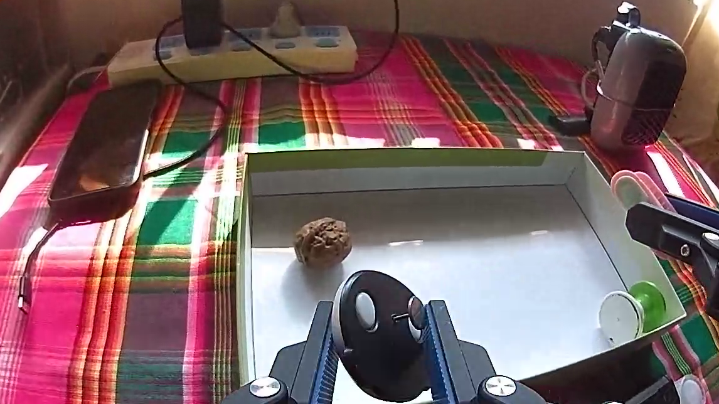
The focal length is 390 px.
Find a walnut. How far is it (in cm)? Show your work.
Pixel: (322, 241)
Edge pixels: (295, 251), (349, 235)
Span in pixels = √((349 − 295)² + (251 − 235)²) = 56 px
Real span ≈ 2.9 cm
Depth = focal length × real span / span in pixels = 390 × 2.9 / 56 = 20.2 cm
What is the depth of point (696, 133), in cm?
57.9
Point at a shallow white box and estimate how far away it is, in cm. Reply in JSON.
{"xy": [505, 253], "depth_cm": 23.1}
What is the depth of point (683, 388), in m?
0.157
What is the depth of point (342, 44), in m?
0.356
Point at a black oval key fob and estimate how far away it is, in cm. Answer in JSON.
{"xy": [380, 340], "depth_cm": 10.5}
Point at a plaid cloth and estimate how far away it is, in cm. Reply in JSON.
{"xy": [129, 290], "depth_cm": 17.6}
